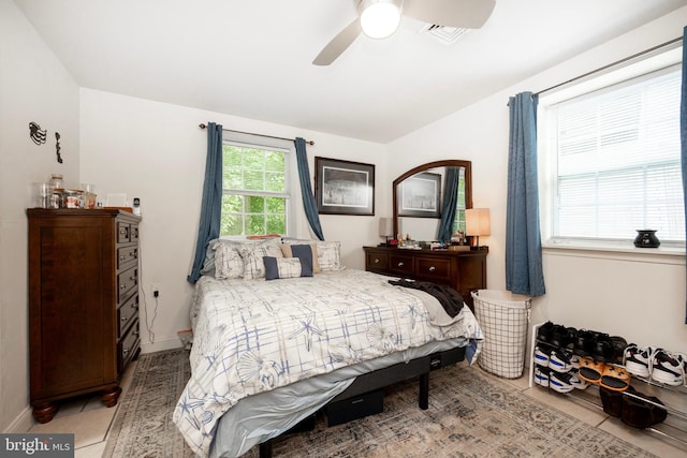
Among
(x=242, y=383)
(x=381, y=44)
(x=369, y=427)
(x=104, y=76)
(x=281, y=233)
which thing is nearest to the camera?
(x=242, y=383)

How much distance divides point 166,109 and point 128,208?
45.7 inches

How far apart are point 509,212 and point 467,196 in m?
0.57

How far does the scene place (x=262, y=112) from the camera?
10.6 feet

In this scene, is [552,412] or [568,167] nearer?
[552,412]

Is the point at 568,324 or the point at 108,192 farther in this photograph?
the point at 108,192

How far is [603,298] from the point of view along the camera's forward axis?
209 cm

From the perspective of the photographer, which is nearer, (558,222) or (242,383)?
(242,383)

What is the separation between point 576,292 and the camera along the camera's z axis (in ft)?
7.33

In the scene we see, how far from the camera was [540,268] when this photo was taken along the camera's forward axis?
94.0 inches

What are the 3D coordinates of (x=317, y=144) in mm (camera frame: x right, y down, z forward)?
(-356, -1148, 3859)

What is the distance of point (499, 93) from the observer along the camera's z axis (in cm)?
278

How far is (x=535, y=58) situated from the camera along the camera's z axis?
2252 mm

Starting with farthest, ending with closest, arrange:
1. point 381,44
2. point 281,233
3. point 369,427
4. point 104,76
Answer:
point 281,233 → point 104,76 → point 381,44 → point 369,427

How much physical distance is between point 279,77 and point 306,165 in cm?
126

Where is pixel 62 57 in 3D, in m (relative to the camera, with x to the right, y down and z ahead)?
(-2.18, -1.33, 2.21)

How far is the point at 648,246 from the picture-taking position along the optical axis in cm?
189

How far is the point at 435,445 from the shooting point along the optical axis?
5.18 feet

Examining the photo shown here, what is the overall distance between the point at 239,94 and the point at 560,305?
3.46m

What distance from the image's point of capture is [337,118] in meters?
3.43

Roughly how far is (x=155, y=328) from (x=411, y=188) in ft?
11.2

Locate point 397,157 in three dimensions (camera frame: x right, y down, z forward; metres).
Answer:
(0.80, -1.06, 4.20)

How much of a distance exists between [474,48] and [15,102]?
9.81 feet
